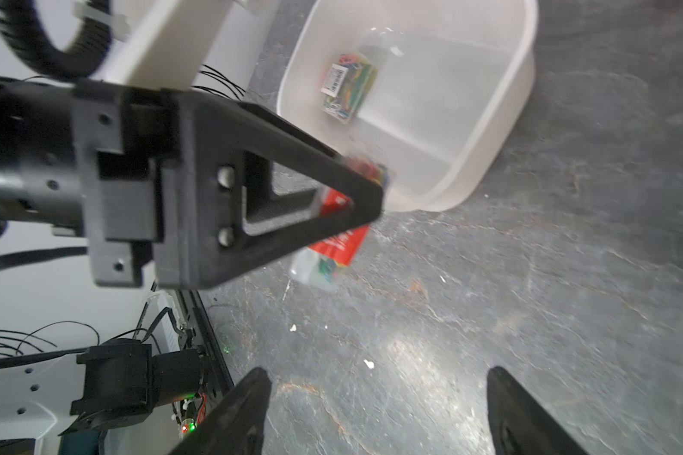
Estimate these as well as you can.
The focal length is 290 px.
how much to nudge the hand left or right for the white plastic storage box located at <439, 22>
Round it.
Should be 0.05 m to the right.

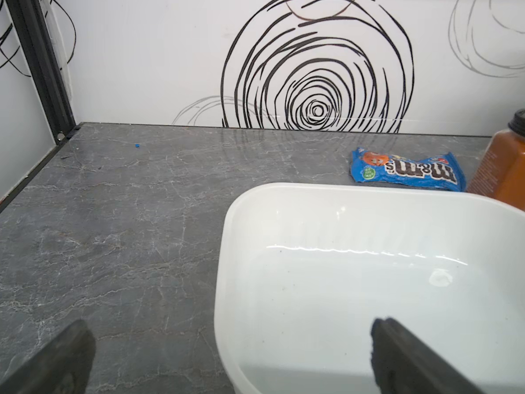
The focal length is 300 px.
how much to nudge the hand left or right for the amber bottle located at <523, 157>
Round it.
Should be 0.27 m to the right.

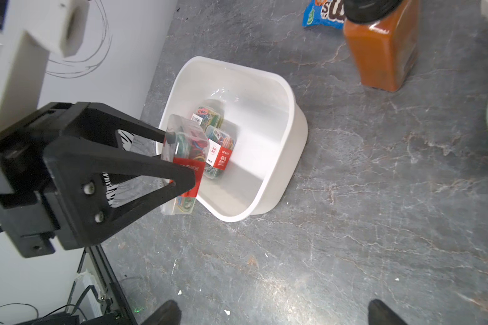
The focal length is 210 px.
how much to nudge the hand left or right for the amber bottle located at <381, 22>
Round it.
Should be 0.07 m to the right.

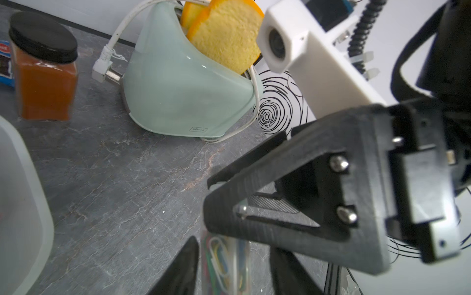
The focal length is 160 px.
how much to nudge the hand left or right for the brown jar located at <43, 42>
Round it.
Should be 0.17 m to the left.

